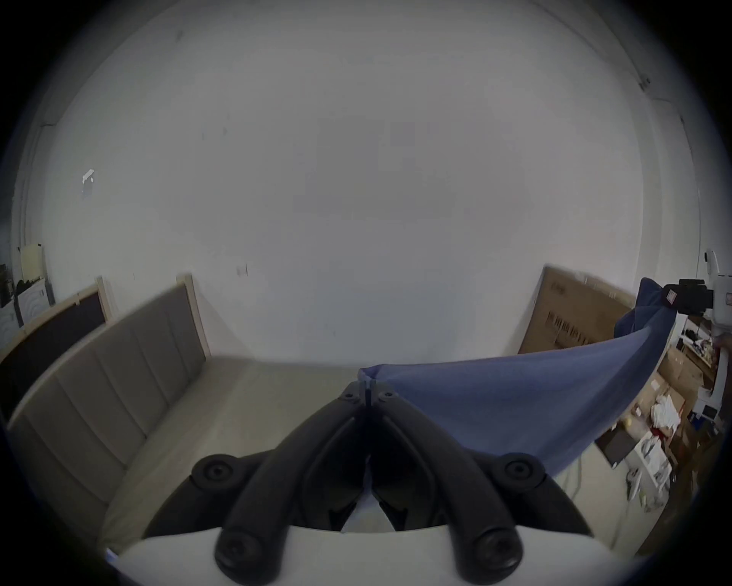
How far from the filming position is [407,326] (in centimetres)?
81.7

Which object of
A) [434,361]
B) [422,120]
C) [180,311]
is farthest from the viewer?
[434,361]

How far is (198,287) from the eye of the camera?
0.733m

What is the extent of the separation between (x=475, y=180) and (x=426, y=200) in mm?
205

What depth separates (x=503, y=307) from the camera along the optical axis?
806mm

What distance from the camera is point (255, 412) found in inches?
22.49

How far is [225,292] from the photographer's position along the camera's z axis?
2.447 feet

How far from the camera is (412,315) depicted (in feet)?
2.625

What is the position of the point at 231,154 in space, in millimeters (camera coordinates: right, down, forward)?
(-477, -494, 568)

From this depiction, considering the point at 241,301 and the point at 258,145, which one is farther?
the point at 241,301

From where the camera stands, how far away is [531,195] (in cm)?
63.6

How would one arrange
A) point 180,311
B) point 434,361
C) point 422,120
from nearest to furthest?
point 422,120 → point 180,311 → point 434,361

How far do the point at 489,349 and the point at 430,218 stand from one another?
2.145 feet

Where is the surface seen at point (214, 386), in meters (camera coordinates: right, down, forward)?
(-0.569, 0.349, 0.639)

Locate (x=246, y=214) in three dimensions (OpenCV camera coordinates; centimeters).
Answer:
(-41.7, -27.7, 65.0)

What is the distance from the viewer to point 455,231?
692mm

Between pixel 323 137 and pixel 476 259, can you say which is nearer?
pixel 323 137

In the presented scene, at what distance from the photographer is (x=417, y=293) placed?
770 millimetres

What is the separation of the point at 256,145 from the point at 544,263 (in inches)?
48.54

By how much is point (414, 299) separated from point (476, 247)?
0.304 meters

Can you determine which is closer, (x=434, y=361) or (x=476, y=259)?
(x=476, y=259)

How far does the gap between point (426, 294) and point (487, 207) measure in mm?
395

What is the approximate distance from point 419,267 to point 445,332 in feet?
0.975
